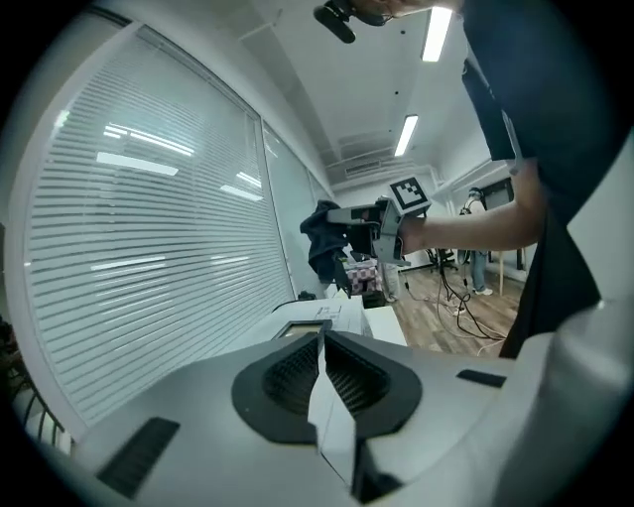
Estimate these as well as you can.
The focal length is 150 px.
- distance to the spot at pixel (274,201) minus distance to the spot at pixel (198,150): 54.8 centimeters.
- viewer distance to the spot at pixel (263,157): 102.2 centimeters.
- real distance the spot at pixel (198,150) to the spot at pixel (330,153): 354.9 centimeters.
